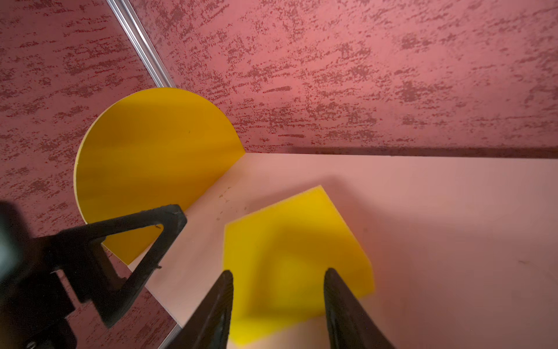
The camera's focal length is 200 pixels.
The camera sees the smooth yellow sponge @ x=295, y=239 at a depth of 0.125 m.
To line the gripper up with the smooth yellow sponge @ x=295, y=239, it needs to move 0.014 m right.
